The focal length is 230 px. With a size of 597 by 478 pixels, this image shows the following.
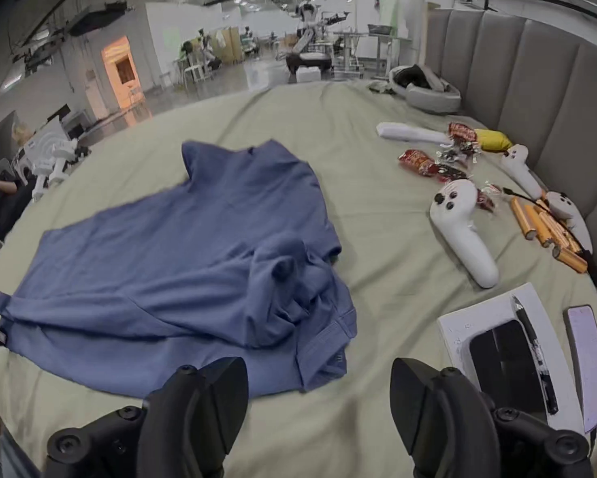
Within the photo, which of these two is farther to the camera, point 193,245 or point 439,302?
point 193,245

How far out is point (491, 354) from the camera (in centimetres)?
12.8

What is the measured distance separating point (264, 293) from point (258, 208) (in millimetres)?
138

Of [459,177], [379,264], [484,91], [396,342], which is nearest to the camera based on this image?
[396,342]

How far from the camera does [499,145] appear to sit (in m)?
0.34

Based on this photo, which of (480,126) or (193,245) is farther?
(480,126)

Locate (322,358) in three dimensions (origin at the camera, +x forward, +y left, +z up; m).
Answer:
(0.158, -0.017, -0.090)

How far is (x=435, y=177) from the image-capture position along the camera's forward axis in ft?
0.99

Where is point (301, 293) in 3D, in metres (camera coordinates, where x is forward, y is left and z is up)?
(0.183, -0.002, -0.044)

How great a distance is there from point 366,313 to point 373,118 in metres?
0.44

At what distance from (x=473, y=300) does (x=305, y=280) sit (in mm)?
167

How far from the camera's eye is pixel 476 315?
165 millimetres

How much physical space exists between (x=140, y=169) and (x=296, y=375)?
0.52m

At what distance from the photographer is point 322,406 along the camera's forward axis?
0.14 metres

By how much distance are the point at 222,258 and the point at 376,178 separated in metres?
0.23

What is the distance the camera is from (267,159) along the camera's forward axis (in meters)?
0.32

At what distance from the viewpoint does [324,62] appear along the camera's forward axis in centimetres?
293.1

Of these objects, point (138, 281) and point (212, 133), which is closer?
point (138, 281)

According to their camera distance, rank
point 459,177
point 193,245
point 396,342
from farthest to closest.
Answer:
point 459,177, point 193,245, point 396,342

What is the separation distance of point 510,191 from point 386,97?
1.495 ft

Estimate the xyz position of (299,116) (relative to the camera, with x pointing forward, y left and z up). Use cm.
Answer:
(48.4, 0.3, 28.0)

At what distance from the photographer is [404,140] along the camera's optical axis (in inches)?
14.82

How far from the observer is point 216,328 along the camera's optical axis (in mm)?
180
